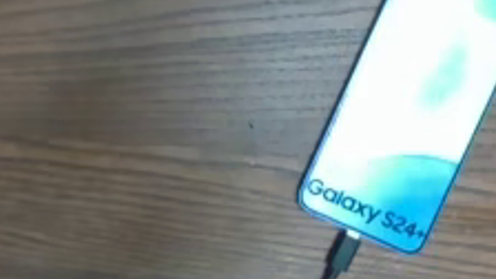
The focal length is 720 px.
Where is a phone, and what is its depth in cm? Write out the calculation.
Pixel: (452, 16)
Edges: (353, 71), (476, 128)
Span in pixels = sqrt((476 - 353)^2 + (128 - 71)^2) = 136 px
Physical span: about 7.4 cm
Depth = focal length * physical span / span in pixels = 720 * 7.4 / 136 = 39.2 cm
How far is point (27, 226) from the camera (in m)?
0.40
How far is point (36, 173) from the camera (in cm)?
40.2
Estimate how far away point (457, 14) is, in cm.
38.9
